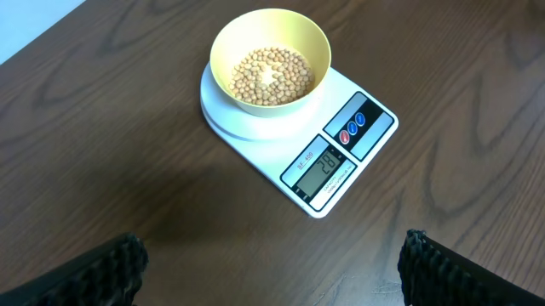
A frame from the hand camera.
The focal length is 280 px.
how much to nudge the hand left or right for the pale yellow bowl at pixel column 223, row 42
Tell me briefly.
Around 5.3 cm to the left.
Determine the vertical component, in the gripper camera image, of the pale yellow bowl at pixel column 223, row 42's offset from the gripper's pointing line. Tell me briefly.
About 5.0 cm up.
